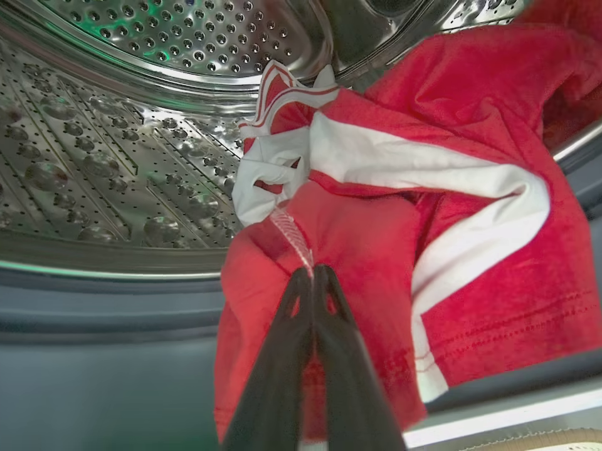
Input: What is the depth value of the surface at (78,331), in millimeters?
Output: 123 millimeters
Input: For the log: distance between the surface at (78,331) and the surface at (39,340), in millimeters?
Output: 12 millimeters
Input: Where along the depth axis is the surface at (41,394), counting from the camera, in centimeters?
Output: 10.4 centimeters
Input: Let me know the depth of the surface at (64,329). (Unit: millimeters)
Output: 120 millimeters
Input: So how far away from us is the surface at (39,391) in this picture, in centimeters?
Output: 10.4 centimeters
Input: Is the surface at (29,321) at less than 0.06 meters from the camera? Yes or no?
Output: no
